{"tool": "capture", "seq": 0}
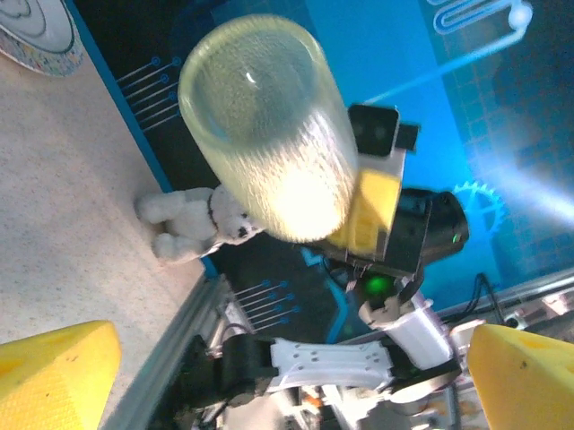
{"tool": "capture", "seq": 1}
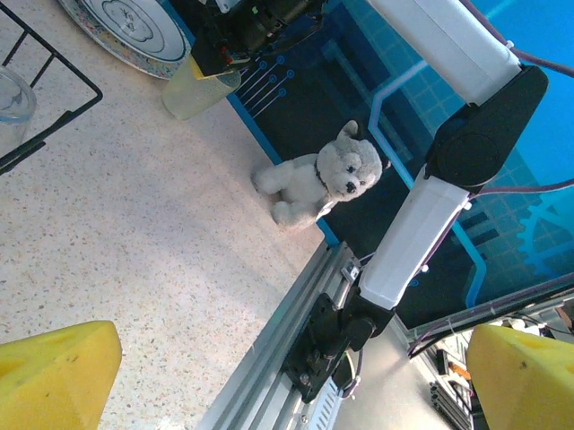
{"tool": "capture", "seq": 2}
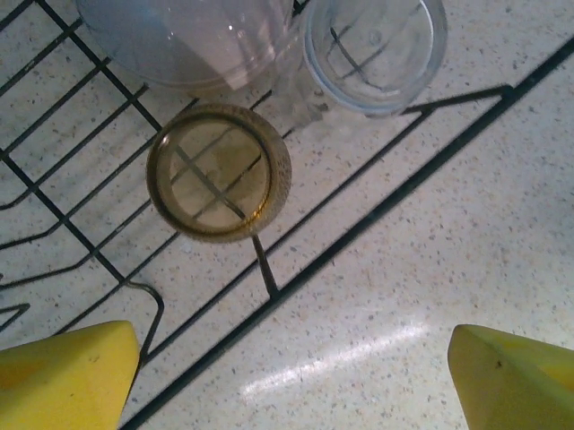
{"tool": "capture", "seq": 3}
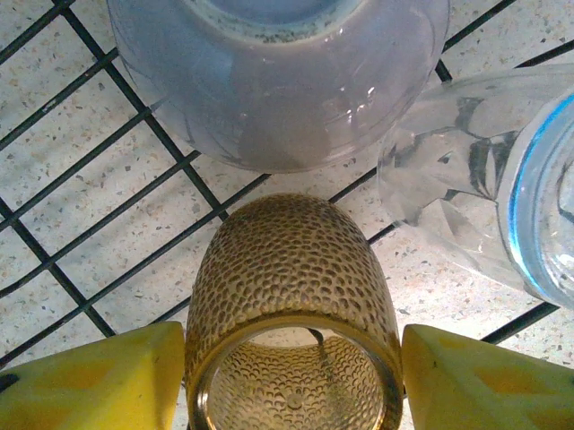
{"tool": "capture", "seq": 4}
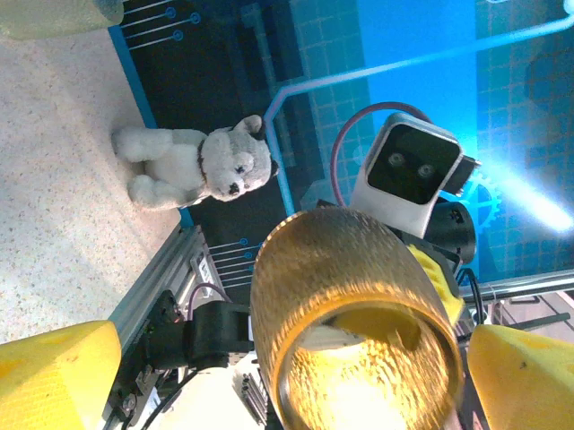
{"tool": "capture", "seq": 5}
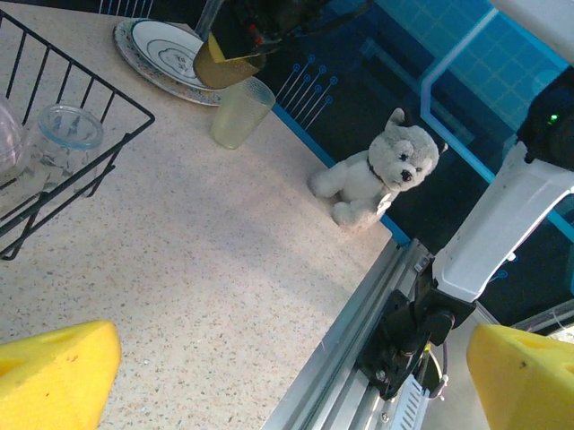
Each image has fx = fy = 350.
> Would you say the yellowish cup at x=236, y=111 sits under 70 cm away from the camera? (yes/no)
Yes.
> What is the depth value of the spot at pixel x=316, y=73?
79.6 cm.
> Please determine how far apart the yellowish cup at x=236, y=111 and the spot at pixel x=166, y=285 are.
30.1 cm.
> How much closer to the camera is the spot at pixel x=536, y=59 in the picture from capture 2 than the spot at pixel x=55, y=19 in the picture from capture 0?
30.3 cm.
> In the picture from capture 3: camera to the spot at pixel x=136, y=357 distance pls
7.0 cm.
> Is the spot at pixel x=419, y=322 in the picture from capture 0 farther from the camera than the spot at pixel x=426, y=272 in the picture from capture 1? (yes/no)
No.
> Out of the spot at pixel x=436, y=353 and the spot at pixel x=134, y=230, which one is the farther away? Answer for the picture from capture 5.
The spot at pixel x=436, y=353.
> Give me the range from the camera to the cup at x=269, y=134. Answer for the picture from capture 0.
13.3 cm.
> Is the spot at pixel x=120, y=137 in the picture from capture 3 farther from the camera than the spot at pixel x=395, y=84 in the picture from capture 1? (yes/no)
No.
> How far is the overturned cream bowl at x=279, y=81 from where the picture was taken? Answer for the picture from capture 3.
8.3 cm.
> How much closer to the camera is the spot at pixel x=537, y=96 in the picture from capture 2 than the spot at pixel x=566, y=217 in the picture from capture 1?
42.9 cm.
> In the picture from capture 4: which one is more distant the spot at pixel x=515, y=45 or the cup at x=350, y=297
The spot at pixel x=515, y=45.
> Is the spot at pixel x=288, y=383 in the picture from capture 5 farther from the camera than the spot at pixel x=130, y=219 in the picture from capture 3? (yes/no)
Yes.
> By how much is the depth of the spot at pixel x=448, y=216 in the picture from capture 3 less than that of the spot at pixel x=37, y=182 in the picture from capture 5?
25.7 cm.
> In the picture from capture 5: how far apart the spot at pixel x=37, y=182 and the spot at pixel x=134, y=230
11.0 cm.
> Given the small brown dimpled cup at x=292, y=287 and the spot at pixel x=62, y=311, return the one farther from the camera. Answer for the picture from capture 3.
The spot at pixel x=62, y=311.
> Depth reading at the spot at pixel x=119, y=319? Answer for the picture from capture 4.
45.1 cm.
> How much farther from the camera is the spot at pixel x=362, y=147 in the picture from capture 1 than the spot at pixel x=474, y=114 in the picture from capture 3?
49.3 cm.
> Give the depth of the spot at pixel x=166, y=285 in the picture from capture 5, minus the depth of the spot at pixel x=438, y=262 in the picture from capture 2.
15.2 cm.
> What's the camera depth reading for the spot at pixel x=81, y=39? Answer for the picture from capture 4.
48.5 cm.
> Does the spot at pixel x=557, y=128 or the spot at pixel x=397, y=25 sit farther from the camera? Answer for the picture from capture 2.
The spot at pixel x=557, y=128.
